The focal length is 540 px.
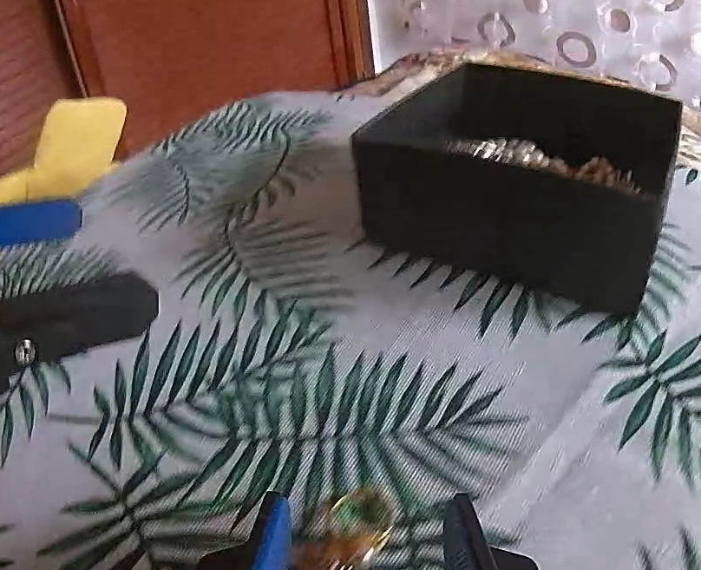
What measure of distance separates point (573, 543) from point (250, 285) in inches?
6.81

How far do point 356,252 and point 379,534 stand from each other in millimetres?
140

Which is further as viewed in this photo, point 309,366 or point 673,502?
point 309,366

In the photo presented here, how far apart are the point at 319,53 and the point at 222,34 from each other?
326mm

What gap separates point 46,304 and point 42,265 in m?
0.22

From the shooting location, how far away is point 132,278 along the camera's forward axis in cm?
13.3

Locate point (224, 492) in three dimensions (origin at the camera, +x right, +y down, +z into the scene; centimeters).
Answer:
(-4.1, 6.5, 15.8)

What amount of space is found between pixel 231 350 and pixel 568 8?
6.745 ft

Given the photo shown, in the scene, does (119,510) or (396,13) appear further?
(396,13)

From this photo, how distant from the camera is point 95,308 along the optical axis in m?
0.12

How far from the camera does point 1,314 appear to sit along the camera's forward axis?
0.342 ft

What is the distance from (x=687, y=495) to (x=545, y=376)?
6.6cm

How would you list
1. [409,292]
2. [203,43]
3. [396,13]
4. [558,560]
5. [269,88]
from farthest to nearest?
[396,13] > [269,88] > [203,43] > [409,292] > [558,560]

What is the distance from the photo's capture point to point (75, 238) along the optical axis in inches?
12.47

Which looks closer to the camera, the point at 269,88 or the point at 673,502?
the point at 673,502

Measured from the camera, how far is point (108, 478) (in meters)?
0.17

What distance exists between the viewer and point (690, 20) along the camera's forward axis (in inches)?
57.30

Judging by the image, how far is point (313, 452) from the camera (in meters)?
0.17

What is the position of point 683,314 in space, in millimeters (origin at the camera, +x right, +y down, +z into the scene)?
(138, 7, 192)

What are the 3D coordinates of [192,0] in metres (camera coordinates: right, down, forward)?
(-0.312, -0.580, 0.929)

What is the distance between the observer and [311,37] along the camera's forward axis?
49.00 inches

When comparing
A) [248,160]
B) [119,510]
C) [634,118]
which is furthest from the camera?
[248,160]

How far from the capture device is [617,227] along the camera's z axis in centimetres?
17.3
